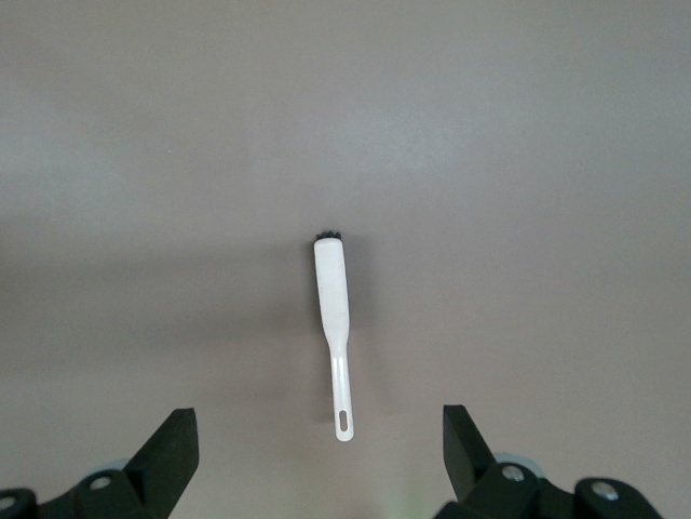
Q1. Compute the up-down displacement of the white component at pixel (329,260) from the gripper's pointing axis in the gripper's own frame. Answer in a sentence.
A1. The tool-frame vertical offset from the gripper line to the white component comes out to 1.4 cm up.

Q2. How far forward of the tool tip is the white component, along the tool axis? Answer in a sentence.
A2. The forward offset of the white component from the gripper's fingertips along the tool axis is 40.8 cm.

